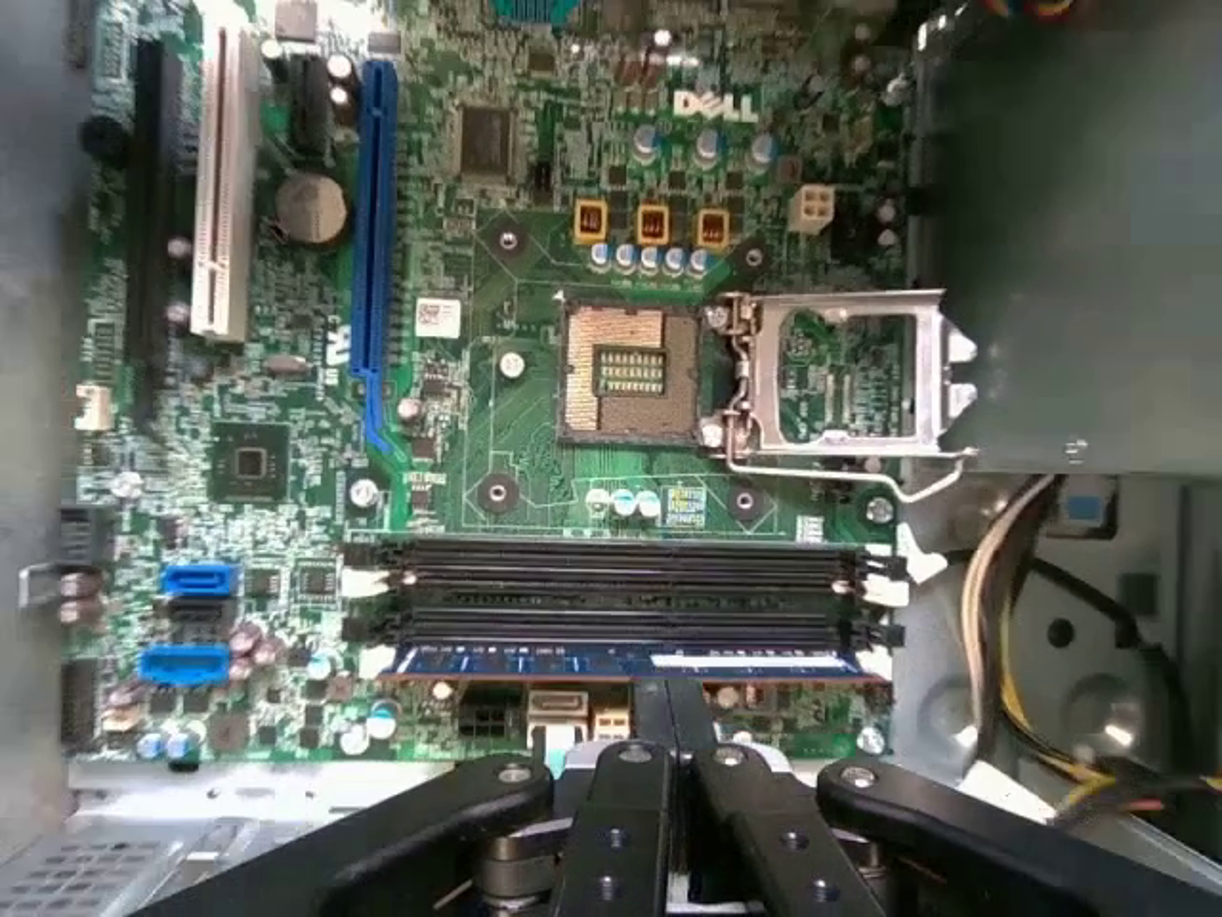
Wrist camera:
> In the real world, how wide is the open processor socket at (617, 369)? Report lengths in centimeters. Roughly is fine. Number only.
4
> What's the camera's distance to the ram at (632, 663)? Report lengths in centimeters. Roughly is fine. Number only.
21
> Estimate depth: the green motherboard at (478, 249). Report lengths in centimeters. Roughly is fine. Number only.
22
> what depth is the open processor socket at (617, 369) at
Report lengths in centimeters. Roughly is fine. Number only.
23
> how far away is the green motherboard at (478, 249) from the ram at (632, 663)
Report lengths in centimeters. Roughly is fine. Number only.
13
